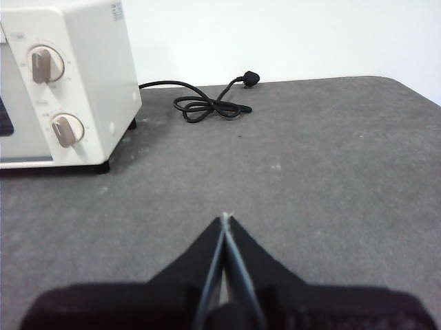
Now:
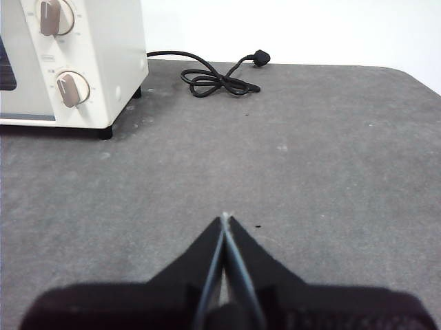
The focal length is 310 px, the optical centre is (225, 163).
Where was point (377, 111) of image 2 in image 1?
[368, 121]
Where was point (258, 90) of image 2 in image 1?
[250, 110]
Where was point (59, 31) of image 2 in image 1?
[51, 78]
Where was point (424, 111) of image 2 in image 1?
[414, 117]
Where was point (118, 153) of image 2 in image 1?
[116, 186]
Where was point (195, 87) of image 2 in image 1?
[188, 114]
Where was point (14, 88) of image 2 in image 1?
[12, 132]
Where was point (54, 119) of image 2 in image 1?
[51, 159]
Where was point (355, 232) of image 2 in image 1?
[351, 246]
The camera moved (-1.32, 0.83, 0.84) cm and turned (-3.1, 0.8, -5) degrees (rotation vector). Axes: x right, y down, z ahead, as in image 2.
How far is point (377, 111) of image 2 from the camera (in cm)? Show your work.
Match in image 1: (368, 121)
Lens distortion: small
With the camera's turn undone = (368, 121) rotated by (3.1, -0.8, 5) degrees = (368, 117)
Parallax in x = 368 - 377 = -9 px, too small to triangulate
Depth by eye ≈ 52.4 cm
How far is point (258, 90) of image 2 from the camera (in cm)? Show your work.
Match in image 1: (250, 110)
Lens distortion: small
With the camera's turn undone = (250, 110) rotated by (3.1, -0.8, 5) degrees = (251, 95)
Parallax in x = 251 - 258 = -7 px, too small to triangulate
Depth by eye ≈ 57.9 cm
